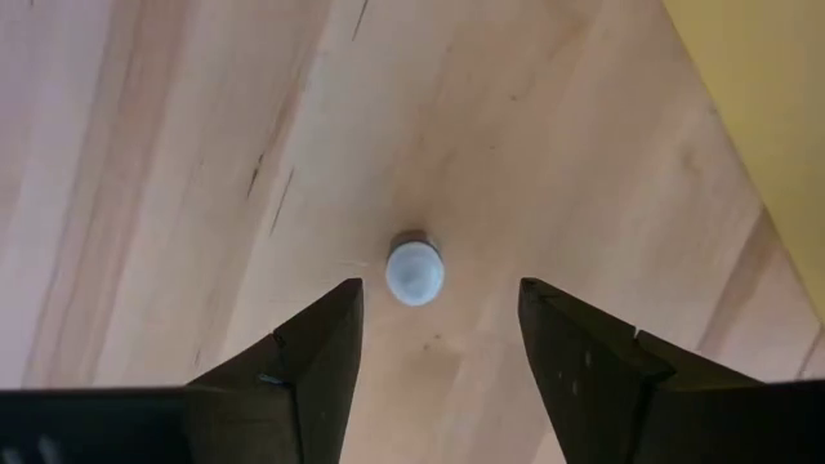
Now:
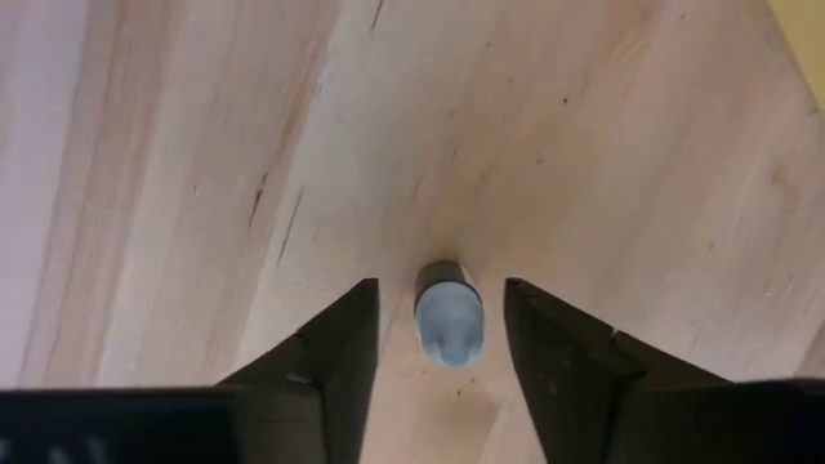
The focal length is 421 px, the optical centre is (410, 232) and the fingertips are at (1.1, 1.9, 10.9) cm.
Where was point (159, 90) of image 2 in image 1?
[171, 80]
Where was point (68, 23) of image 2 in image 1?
[95, 23]
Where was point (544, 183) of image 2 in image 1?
[496, 167]
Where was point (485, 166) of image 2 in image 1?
[447, 152]
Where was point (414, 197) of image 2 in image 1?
[388, 177]
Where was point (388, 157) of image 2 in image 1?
[367, 143]
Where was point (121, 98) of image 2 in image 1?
[138, 87]
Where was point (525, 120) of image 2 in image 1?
[480, 113]
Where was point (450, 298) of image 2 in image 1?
[415, 256]
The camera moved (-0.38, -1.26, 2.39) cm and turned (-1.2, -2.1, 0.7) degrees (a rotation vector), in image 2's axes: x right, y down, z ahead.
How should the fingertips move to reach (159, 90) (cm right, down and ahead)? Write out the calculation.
Same point in image 1: (171, 80)
Lens distortion: small
Without the rotation = (171, 80) rotated by (1.2, 2.1, -0.7) degrees = (187, 76)
Disparity in x = 187 − 159 = 28 px
Pixels from centre = 187 − 410 = -223 px
Depth = (focal length × move right − pixels from centre × move ahead) / disparity = (421 × (-0.38) − (-223) × 2.39) / 28 = (-159.98 − (-532.97)) / 28 = 372.99 / 28 = 13.3 cm
Right of the camera = (x − centre x) × depth / focal length = (159 − 410) × 13.3 / 421 = -7.9 cm
Down from the camera = (y − centre y) × depth / focal length = (90 − 232) × 13.3 / 421 = -4.5 cm
From the fingertips = (right, down, depth) − fingertips = (-7.9, -4.5, 13.3) − (1.1, 1.9, 10.9) = (-9.0, -6.4, 2.4) cm
Would closing now pinch that exact spot? no
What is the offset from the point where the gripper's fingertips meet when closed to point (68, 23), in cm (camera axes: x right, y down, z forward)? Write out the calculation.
Same point in image 1: (95, 23)
Lens distortion: small
Without the rotation = (95, 23) rotated by (1.2, 2.1, -0.7) degrees = (113, 21)
Disparity in x = 113 − 68 = 45 px
Pixels from centre = 113 − 410 = -297 px
Depth = (focal length × move right − pixels from centre × move ahead) / disparity = (421 × (-0.38) − (-297) × 2.39) / 45 = (-159.98 − (-709.83)) / 45 = 549.85 / 45 = 12.2 cm
Right of the camera = (x − centre x) × depth / focal length = (68 − 410) × 12.2 / 421 = -9.9 cm
Down from the camera = (y − centre y) × depth / focal length = (23 − 232) × 12.2 / 421 = -6.1 cm
From the fingertips = (right, down, depth) − fingertips = (-9.9, -6.1, 12.2) − (1.1, 1.9, 10.9) = (-11.0, -8.0, 1.3) cm
Would closing now pinch that exact spot? no
